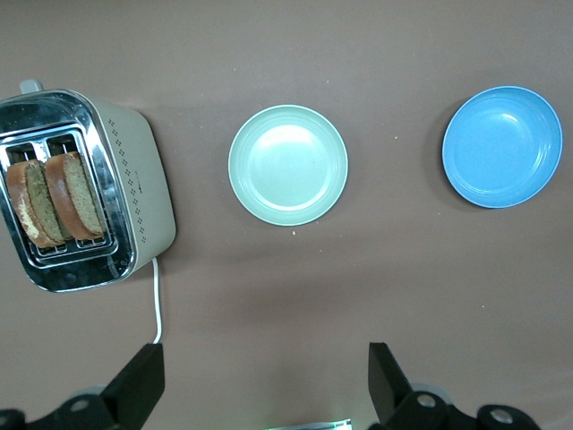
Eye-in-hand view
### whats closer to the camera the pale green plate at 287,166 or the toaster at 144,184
The toaster is closer.

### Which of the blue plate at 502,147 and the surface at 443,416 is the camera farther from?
The blue plate at 502,147.

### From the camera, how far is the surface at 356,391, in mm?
The surface at 356,391 sits about 674mm away.

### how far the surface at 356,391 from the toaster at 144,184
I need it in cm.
Straight line: 54.5cm.

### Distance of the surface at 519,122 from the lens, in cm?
Somewhere near 57.6cm.

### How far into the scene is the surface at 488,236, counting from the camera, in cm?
Roughly 61.7cm from the viewpoint.

